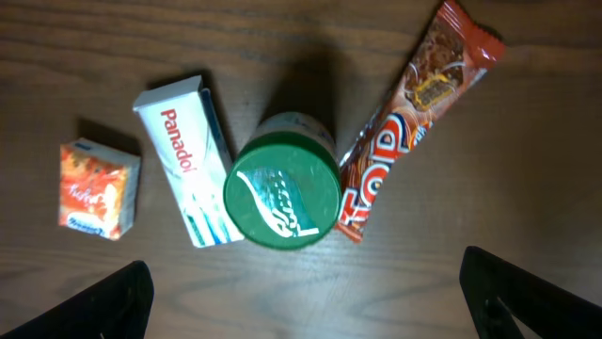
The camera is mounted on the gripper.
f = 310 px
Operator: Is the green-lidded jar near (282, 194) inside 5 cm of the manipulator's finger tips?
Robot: No.
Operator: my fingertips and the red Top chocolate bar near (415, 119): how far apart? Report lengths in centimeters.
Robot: 15.0 cm.
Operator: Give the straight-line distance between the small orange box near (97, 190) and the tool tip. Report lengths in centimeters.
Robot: 20.7 cm.
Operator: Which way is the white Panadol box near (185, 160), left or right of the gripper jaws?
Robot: Left.
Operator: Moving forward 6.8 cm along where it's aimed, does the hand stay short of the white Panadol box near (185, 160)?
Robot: Yes.
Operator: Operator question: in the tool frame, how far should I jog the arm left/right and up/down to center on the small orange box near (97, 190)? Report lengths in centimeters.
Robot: Left 15.5 cm / down 4.1 cm.
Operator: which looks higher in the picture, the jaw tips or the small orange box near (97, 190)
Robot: The small orange box near (97, 190).
